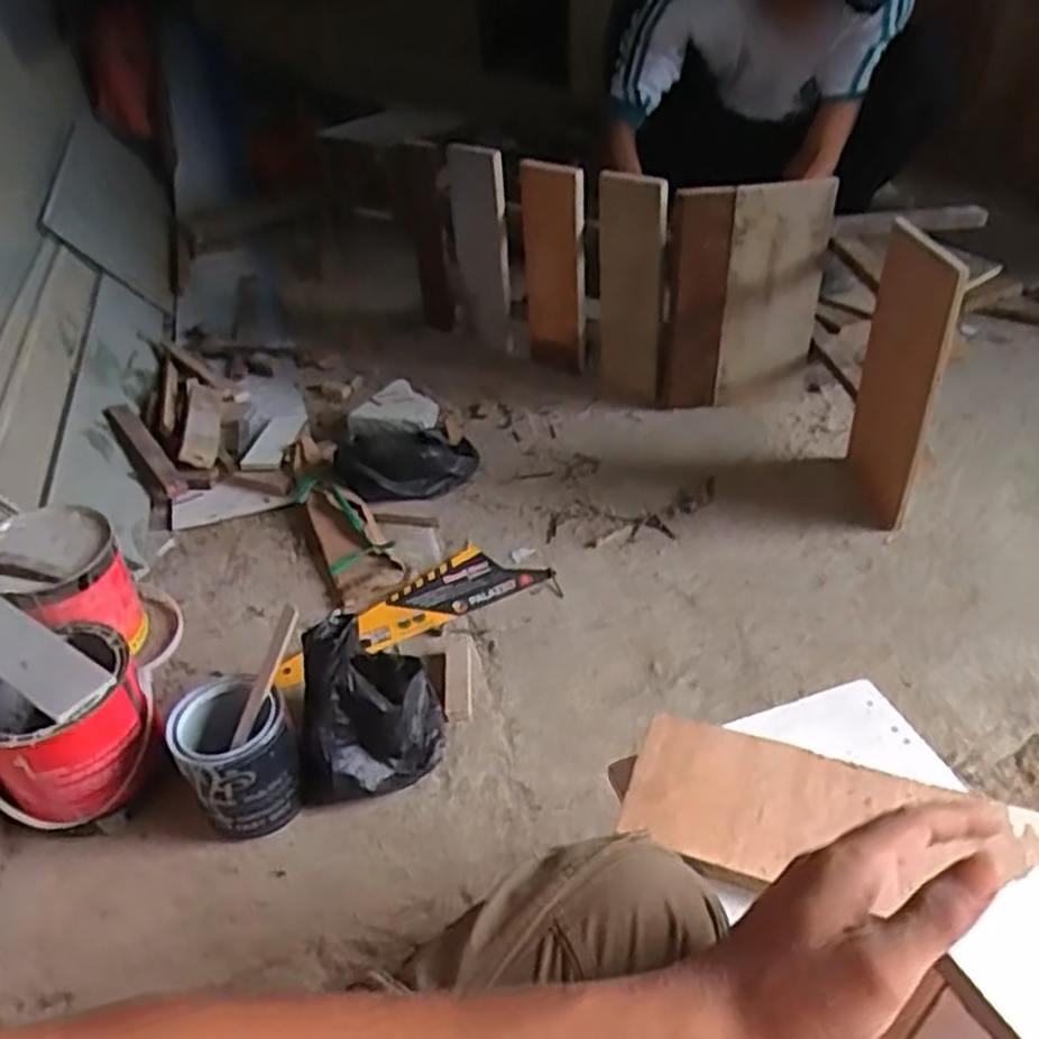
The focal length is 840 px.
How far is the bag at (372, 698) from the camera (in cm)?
86.6
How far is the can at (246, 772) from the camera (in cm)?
82.5
